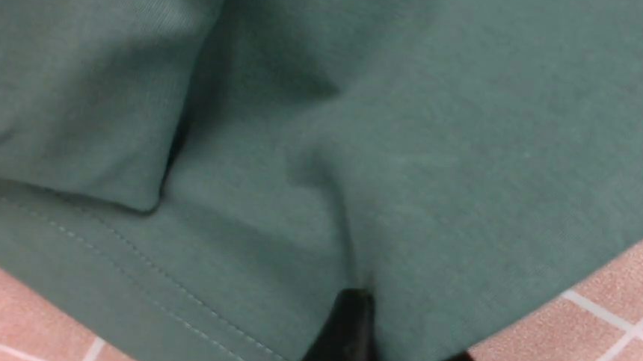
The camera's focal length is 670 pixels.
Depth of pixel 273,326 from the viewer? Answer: Approx. 15.3 cm
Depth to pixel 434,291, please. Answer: Approx. 10.5 cm
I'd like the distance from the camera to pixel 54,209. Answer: Approx. 15.5 cm
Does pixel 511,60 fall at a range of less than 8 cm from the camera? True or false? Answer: False
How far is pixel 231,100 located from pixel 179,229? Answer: Approx. 3.2 cm
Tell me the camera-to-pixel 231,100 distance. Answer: Approx. 13.9 cm
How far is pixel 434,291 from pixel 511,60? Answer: Approx. 4.3 cm
